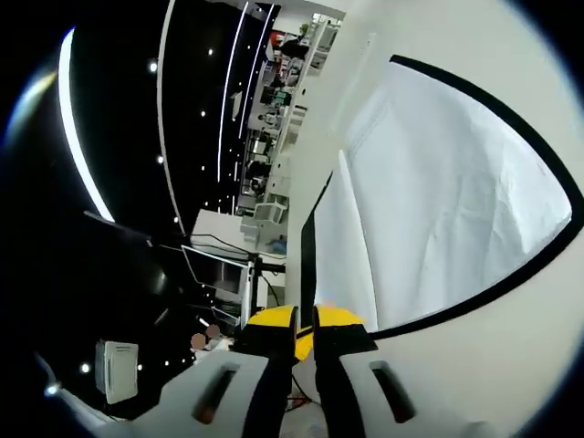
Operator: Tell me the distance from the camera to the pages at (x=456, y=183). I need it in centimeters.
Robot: roughly 10.2 centimetres
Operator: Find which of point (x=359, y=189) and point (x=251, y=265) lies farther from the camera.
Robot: point (x=251, y=265)
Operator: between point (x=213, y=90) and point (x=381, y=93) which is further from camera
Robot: point (x=213, y=90)
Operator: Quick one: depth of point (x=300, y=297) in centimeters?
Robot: roughly 45.1 centimetres
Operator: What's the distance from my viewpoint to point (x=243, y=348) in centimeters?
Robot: roughly 6.3 centimetres
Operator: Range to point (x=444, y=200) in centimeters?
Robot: roughly 11.4 centimetres
